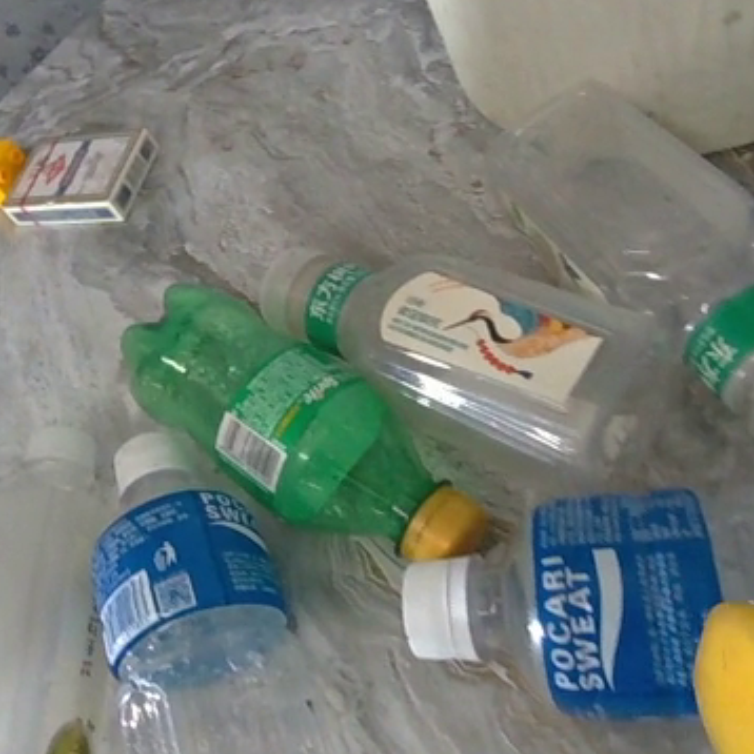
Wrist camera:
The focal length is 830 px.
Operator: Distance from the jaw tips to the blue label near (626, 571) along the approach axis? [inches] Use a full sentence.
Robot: In the gripper's forward direction, the gap from the tips to the blue label near (626, 571) measures 3.9 in.
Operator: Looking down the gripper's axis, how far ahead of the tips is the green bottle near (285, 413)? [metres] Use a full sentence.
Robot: The axial distance from the jaws to the green bottle near (285, 413) is 0.184 m.
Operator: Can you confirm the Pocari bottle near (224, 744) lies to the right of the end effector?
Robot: No.
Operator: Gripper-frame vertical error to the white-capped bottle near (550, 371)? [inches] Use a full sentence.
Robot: The gripper's vertical error to the white-capped bottle near (550, 371), expressed in its own frame, is 1.9 in down.
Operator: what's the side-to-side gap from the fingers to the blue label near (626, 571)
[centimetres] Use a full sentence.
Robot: In the left-right direction, the blue label near (626, 571) is displaced from the claw by 8.9 cm right.
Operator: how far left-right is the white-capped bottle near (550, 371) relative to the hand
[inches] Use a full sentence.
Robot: The side-to-side move that centers the gripper on the white-capped bottle near (550, 371) is 3.3 in right.
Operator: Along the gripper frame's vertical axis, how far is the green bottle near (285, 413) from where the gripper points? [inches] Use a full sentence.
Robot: For the arm to point straight at the green bottle near (285, 413), its up/down shift in the gripper's frame is 3.0 in down.
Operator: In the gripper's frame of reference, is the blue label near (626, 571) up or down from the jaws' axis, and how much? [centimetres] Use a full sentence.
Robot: The TCP, moving up or down in the gripper frame to center on the blue label near (626, 571), needs to go 7.5 cm down.
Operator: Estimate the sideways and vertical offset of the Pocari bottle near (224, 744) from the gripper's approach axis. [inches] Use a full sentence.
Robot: To line the gripper up with the Pocari bottle near (224, 744) in its own frame, it should move 0.9 in left and 7.3 in down.
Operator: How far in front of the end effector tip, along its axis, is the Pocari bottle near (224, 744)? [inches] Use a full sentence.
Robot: In the pointing direction, the distance still to close between the jaws and the Pocari bottle near (224, 744) is 5.3 in.
